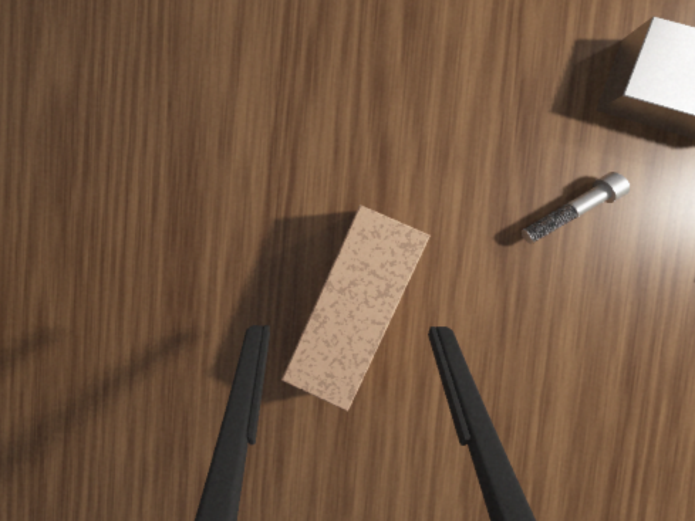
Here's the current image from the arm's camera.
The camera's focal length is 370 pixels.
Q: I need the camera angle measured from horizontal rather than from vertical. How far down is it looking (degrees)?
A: 87°
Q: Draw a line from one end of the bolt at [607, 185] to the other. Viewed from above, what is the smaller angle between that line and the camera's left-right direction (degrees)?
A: 32°
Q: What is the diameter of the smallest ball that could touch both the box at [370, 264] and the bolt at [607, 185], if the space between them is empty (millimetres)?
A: 58 mm
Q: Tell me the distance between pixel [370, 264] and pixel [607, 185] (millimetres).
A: 140 mm
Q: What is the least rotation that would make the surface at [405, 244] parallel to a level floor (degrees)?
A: 0°
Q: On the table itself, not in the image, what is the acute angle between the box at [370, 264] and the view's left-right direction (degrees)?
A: 66°
